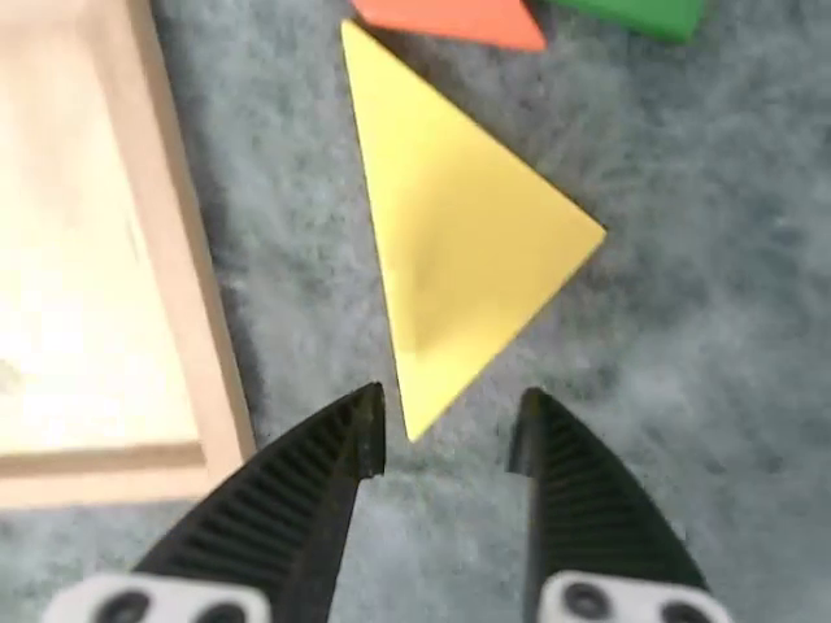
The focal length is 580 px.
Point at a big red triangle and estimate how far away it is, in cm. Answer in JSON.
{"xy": [500, 22], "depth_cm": 11.2}
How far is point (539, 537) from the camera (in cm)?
8.7
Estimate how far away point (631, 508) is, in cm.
9.1
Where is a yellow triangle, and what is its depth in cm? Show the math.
Location: (477, 239)
Edge pixels: (375, 231), (567, 199)
Span in pixels = √((567 − 375)² + (231 − 199)²) = 195 px
Physical span ≈ 4.3 cm
Depth = focal length × physical span ÷ span in pixels = 580 × 4.3 ÷ 195 = 12.8 cm
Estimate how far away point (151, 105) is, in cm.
12.1
